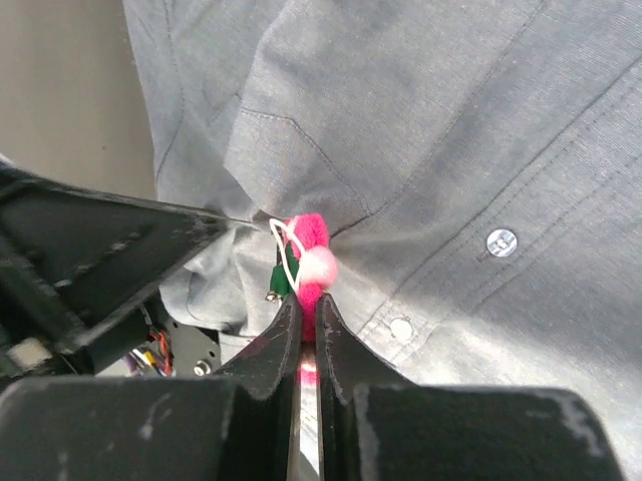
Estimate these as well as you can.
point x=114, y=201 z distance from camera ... 166 mm
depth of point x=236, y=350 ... 262 mm
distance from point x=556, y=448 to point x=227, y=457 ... 26 mm
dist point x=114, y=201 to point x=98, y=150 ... 156 mm
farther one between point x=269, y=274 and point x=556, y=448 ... Point x=269, y=274
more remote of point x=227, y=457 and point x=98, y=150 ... Point x=98, y=150
